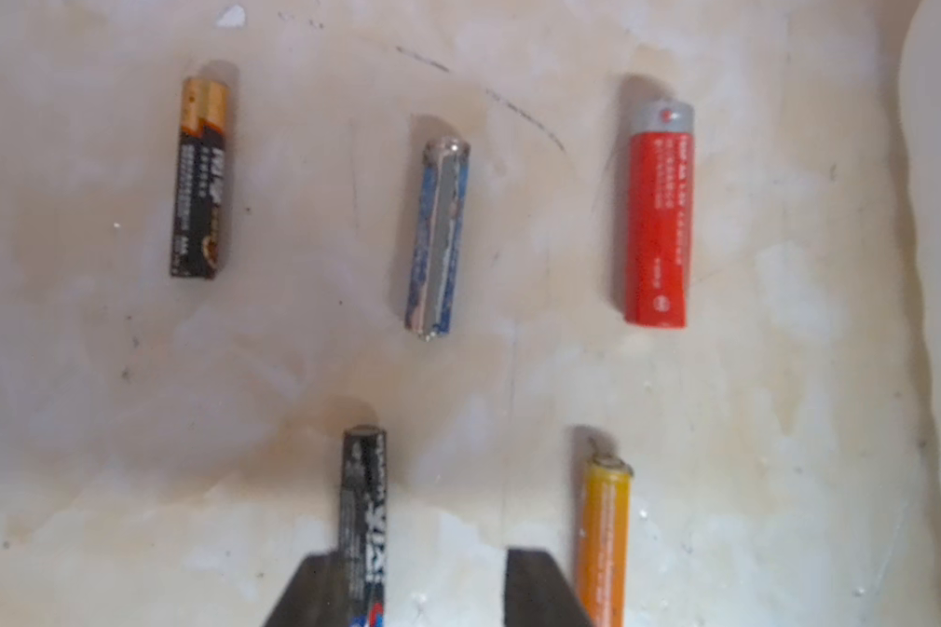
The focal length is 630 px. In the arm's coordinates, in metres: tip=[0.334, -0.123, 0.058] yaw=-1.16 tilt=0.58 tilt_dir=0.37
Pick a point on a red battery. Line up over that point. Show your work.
Red battery: pixel (657, 274)
Going straight down, the gripper lands at: (411, 488)
Offset right in the picture: about 0.054 m
Offset up in the picture: about 0.045 m
Picture right, in the arm's axes = (cos(yaw), sin(yaw)) = (cos(-1.16), sin(-1.16)) = (0.399, -0.917)
Picture up, in the arm's axes = (-sin(yaw), cos(yaw)) = (0.917, 0.399)
Move = offset right * picture right + offset up * picture up = 0.054 * (0.399, -0.917) + 0.045 * (0.917, 0.399) = (0.063, -0.032) m
Goal = tip + move = (0.334, -0.123) + (0.063, -0.032) = (0.397, -0.155) m
Distance to move = sqrt(0.063^2 + (-0.032)^2) = 0.071 m
Lined up before moving (within 0.02 m)? 0.071 >= 0.02, so no
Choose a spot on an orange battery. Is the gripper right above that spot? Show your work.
Orange battery: pixel (601, 561)
Going straight down, the gripper lands at: (411, 488)
Offset right in the picture: about 0.041 m
Offset up in the picture: about -0.014 m
Picture right, in the arm's axes = (cos(yaw), sin(yaw)) = (cos(-1.16), sin(-1.16)) = (0.399, -0.917)
Picture up, in the arm's axes = (-sin(yaw), cos(yaw)) = (0.917, 0.399)
Move = offset right * picture right + offset up * picture up = 0.041 * (0.399, -0.917) + (-0.014) * (0.917, 0.399) = (0.004, -0.043) m
Goal = tip + move = (0.334, -0.123) + (0.004, -0.043) = (0.338, -0.166) m
Distance to move = sqrt(0.004^2 + (-0.043)^2) = 0.043 m
Lined up (within 0.02 m)? 0.043 >= 0.02, so no
